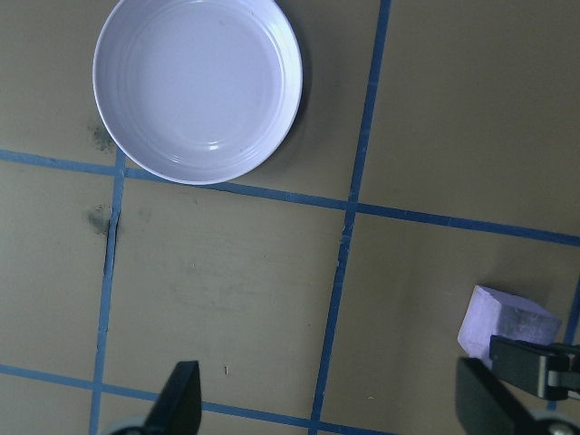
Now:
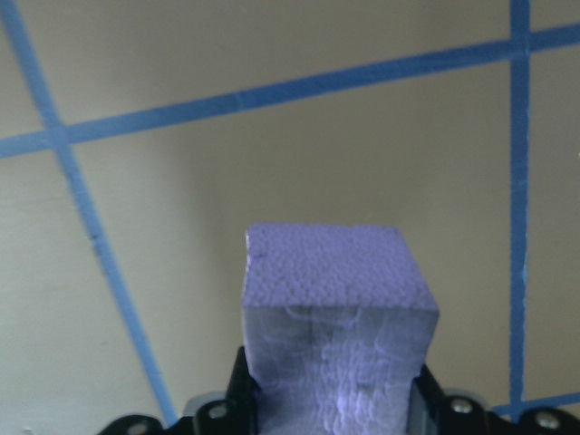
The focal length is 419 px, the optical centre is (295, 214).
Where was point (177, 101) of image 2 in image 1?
[417, 210]
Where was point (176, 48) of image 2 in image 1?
[429, 187]
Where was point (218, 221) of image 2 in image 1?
[409, 277]
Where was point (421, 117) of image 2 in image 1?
[534, 259]
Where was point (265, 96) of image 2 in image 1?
[461, 223]
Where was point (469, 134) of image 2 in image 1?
[556, 276]
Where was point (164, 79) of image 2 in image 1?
[416, 198]
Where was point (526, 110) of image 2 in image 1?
out of view
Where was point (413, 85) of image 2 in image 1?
[535, 242]
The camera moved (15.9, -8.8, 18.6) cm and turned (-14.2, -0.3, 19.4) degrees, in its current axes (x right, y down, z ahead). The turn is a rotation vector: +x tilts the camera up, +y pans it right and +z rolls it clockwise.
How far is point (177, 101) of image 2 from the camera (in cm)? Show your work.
Same point in image 1: (417, 210)
Lens distortion: small
Corrected for the turn = (417, 210) rotated by (14.2, 0.3, -19.4) degrees = (398, 62)
Shift in x = 398 - 177 = 221 px
Pixels from centre = 398 - 295 = 103 px
Depth = (focal length × move right - pixels from centre × move ahead) / shift = (419 × 15.9 - 103 × 18.6) / 221 = (6662.1 - 1915.8) / 221 = 4746.3 / 221 = 21.5 cm
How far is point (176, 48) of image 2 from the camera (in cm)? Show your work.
Same point in image 1: (429, 187)
Lens distortion: small
Corrected for the turn = (429, 187) rotated by (14.2, 0.3, -19.4) degrees = (404, 33)
Shift in x = 404 - 176 = 228 px
Pixels from centre = 404 - 295 = 109 px
Depth = (focal length × move right - pixels from centre × move ahead) / shift = (419 × 15.9 - 109 × 18.6) / 228 = (6662.1 - 2027.4) / 228 = 4634.7 / 228 = 20.3 cm
